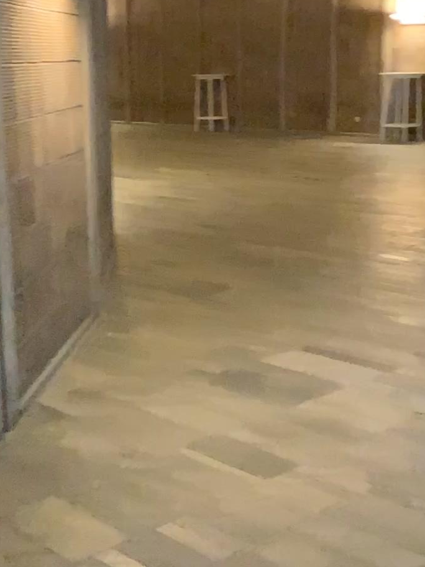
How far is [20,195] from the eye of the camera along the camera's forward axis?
448 centimetres

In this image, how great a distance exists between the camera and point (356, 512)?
3.50 meters

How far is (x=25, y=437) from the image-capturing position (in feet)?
13.7

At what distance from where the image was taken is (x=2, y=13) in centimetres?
420

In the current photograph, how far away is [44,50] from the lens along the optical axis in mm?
4667

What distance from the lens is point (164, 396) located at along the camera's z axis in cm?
464

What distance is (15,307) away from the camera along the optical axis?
14.6 ft

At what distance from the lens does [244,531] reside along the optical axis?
3.37 metres

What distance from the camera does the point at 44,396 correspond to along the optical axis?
464cm
